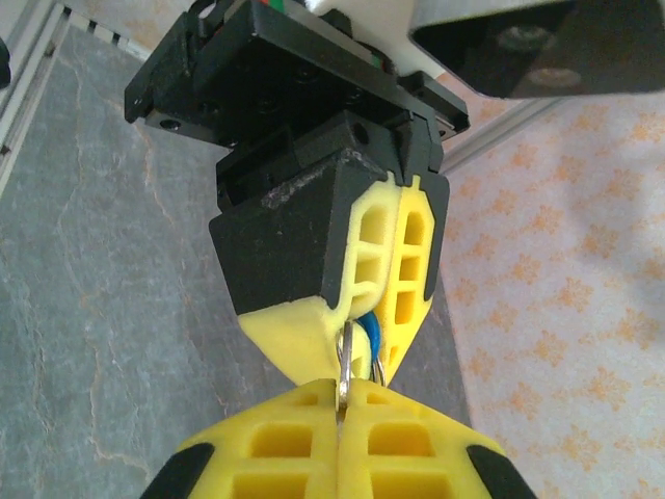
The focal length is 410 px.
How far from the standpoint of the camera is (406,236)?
126 mm

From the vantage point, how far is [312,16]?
0.094 m

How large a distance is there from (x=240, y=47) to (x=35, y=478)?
1.276 feet

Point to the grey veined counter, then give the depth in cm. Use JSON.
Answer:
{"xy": [104, 313], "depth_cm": 39.5}

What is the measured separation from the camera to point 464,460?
61 mm

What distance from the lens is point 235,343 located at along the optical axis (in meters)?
0.472

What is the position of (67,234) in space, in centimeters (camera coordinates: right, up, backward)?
(-26.9, 1.2, -40.2)

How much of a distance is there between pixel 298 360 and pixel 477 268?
0.735 m

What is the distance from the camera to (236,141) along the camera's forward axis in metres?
0.127

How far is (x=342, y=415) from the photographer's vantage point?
75 millimetres

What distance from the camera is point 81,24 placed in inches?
20.74

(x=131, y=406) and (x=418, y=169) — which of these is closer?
(x=418, y=169)

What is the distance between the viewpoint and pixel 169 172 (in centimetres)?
51.0

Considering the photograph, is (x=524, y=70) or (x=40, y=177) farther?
(x=40, y=177)

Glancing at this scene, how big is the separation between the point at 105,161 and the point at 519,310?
2.177ft

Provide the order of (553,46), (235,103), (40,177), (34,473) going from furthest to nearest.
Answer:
(40,177) > (34,473) > (235,103) > (553,46)

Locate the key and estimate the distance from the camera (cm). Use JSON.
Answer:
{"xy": [341, 364], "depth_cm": 9.4}

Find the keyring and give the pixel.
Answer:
(370, 335)

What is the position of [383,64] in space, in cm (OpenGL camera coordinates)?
(1.4, 5.3, -11.9)

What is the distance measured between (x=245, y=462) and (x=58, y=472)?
1.216 feet
